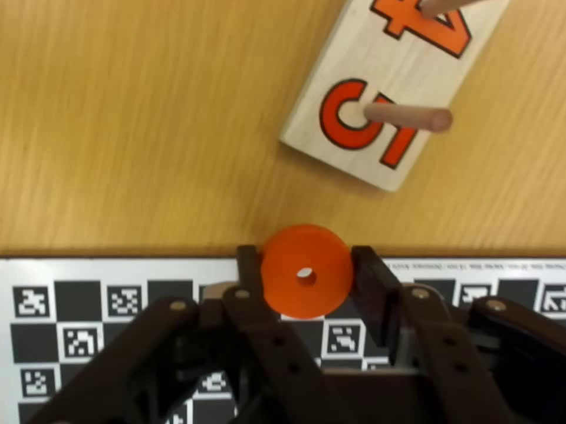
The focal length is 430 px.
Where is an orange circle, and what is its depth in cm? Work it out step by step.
Pixel: (305, 293)
Endpoints: (301, 225), (312, 317)
Apparent size = √((312 - 301)² + (317 - 225)²) = 93 px
Physical size ≈ 3.7 cm
Distance = focal length · physical size / apparent size = 430 · 3.7 / 93 = 17.1 cm
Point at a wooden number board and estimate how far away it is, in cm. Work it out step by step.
Pixel: (397, 56)
Endpoints: (329, 37), (450, 99)
Apparent size = √((450 - 329)² + (99 - 37)²) = 136 px
Physical size ≈ 5.4 cm
Distance = focal length · physical size / apparent size = 430 · 5.4 / 136 = 17.1 cm
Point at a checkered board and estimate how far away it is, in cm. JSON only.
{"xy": [62, 302], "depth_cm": 18.8}
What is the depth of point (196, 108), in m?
0.173
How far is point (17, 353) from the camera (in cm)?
19.2
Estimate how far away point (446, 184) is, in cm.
19.1
